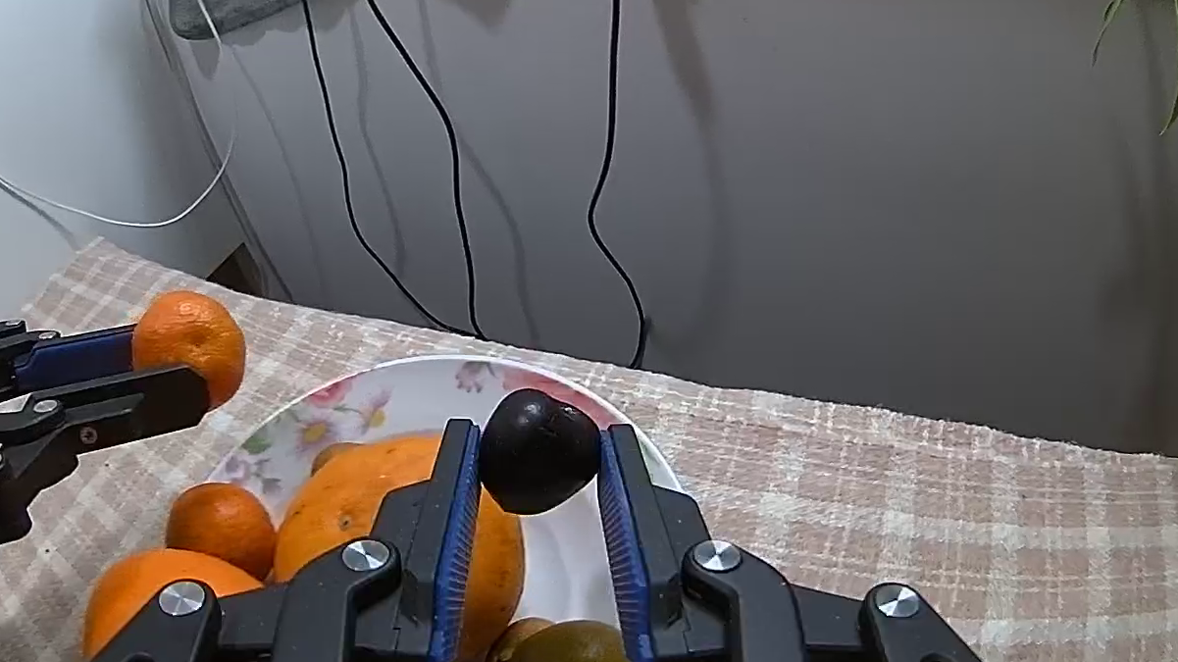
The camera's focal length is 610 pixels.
whats closer to the camera the small dark fruit near (540, 445) or the big orange near (192, 330) -> That's the small dark fruit.
Teleop here, how wide is the small dark fruit near (540, 445) so I can set the jaws? -> roughly 23 millimeters
